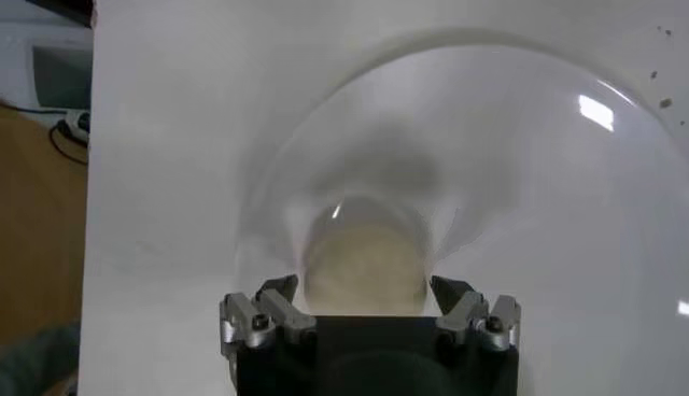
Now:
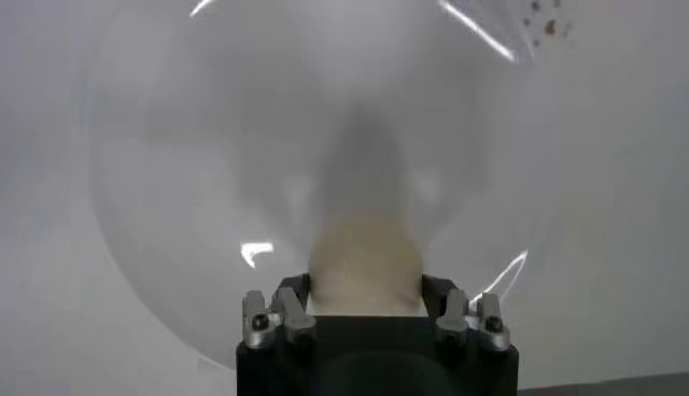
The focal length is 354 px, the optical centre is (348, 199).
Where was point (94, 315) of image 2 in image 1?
out of view
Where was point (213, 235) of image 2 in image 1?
hidden
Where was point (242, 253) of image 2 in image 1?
hidden
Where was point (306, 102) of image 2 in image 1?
[451, 225]
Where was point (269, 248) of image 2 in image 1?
hidden
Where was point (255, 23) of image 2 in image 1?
[413, 143]
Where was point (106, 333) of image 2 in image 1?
out of view
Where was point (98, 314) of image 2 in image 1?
out of view
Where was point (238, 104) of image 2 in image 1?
[383, 221]
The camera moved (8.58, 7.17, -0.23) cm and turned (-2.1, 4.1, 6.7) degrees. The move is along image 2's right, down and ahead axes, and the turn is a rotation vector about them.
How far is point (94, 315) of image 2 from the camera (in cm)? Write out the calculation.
Same point in image 1: out of view, so can't triangulate
Depth ≈ 25.8 cm
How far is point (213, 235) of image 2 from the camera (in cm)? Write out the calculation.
Same point in image 1: hidden, so can't triangulate
Depth ≈ 25.7 cm
